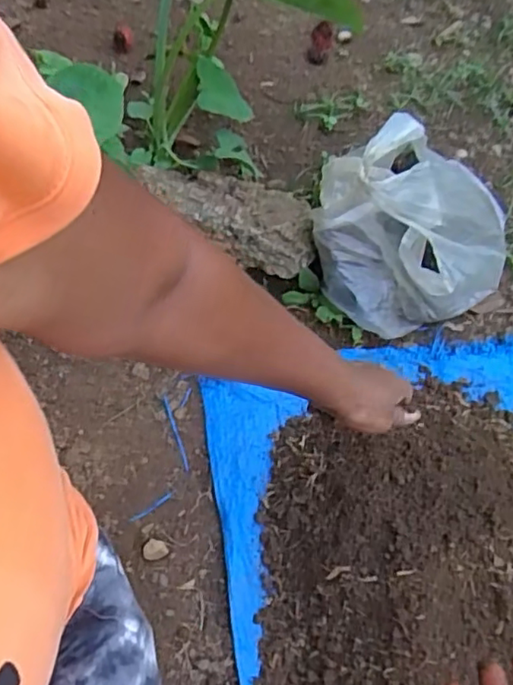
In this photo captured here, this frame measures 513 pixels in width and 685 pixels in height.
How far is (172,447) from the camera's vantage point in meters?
0.779

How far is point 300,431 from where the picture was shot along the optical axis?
77.3 centimetres

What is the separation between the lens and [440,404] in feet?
2.583

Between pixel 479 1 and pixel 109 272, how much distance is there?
129.5 centimetres

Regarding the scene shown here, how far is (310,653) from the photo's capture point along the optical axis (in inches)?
25.26

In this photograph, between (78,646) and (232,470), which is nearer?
(78,646)

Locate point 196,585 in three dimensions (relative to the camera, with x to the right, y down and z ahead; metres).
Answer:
(-0.068, 0.275, 0.691)

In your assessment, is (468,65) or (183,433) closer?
(183,433)

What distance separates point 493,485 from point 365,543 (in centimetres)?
15.8

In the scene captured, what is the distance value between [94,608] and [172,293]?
0.647 feet

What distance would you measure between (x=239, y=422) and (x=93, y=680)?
0.472 m

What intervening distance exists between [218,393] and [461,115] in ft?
2.309

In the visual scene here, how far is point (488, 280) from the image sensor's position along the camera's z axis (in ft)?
2.654

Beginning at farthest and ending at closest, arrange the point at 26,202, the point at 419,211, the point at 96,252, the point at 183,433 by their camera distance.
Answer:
the point at 183,433 → the point at 419,211 → the point at 96,252 → the point at 26,202

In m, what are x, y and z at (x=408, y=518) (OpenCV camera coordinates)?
(0.162, 0.187, 0.651)

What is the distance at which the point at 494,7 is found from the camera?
125.4 centimetres

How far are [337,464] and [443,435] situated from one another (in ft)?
0.431

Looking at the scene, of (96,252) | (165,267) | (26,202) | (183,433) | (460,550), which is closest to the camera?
(26,202)

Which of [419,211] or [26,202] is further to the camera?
[419,211]

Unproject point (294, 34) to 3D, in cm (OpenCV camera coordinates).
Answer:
(7.4, -59.9, 120.0)

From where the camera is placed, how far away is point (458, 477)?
671 mm

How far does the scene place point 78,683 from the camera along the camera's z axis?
32.0 cm

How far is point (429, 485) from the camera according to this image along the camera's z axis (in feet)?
2.204
